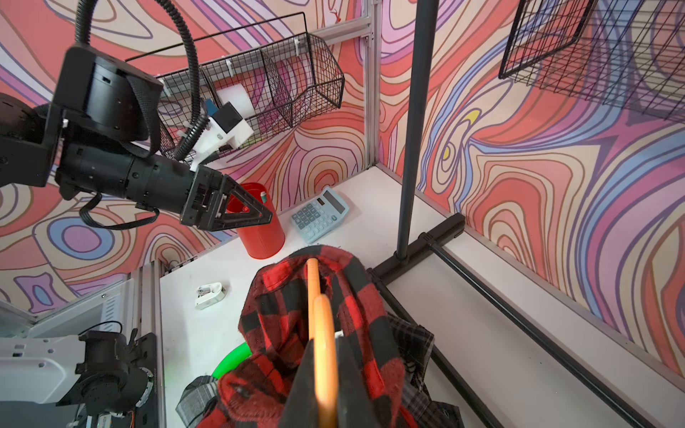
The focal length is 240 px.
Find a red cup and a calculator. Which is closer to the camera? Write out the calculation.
Red cup: pixel (262, 238), depth ≈ 57.6 cm
Calculator: pixel (324, 211), depth ≈ 66.9 cm
Depths: 57.6 < 66.9
Answer: red cup
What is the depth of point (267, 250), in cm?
60.1
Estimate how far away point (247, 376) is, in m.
0.127
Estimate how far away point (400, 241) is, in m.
0.492
